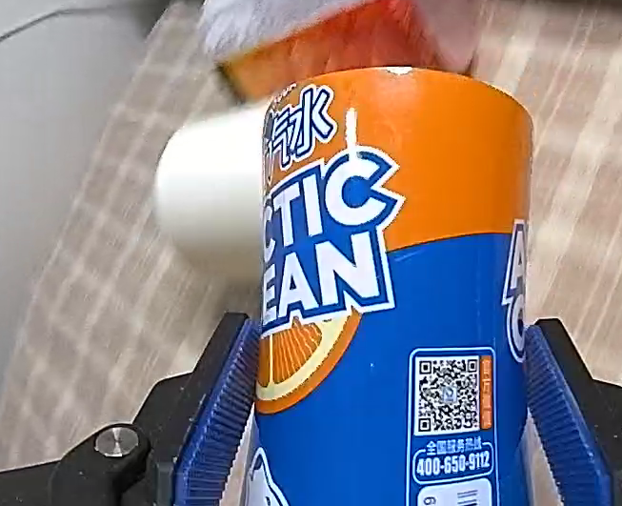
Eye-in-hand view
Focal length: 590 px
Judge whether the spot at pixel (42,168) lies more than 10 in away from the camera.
yes
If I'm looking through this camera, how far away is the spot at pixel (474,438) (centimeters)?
9 cm
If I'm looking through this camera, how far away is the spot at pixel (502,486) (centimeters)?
9 cm
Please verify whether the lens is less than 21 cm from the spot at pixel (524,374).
yes
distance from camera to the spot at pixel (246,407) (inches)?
4 in
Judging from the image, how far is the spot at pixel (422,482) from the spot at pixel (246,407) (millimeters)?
38 mm
